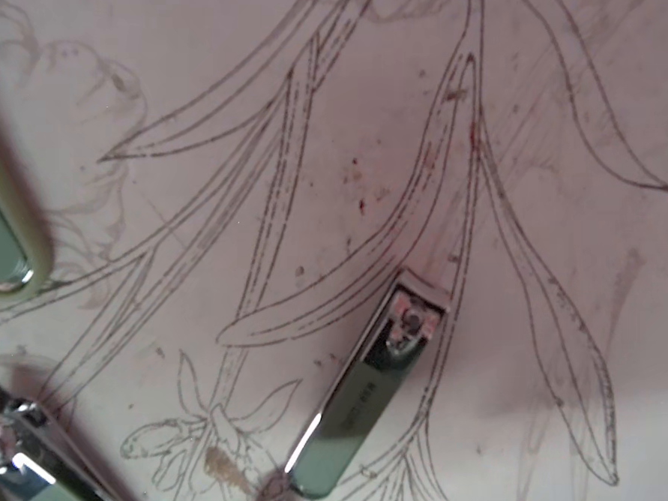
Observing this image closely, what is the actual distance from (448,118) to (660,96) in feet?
0.140

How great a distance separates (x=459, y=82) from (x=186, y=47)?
5.7 cm

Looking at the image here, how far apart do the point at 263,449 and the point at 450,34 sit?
0.097 meters

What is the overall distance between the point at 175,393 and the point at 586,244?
0.324ft

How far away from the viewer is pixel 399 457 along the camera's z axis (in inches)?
4.66

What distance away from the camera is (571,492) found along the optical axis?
4.53 inches

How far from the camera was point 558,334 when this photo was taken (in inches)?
4.28

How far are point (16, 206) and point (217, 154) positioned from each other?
0.044m

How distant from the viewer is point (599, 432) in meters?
0.112

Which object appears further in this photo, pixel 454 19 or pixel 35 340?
pixel 35 340

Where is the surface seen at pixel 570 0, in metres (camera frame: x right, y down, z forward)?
(0.047, -0.046, 0.097)

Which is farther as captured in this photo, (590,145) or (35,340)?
(35,340)

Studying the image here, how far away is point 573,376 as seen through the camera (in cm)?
11.0

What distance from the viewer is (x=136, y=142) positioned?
0.113 metres

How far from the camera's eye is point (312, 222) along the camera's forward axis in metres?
0.111

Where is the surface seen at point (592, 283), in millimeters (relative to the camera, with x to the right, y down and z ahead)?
(57, 7, 106)

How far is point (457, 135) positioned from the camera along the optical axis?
0.104m

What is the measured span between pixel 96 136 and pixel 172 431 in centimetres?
6.6

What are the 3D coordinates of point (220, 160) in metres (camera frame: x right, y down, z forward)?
(-0.024, -0.018, 0.111)

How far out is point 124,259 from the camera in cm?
11.8
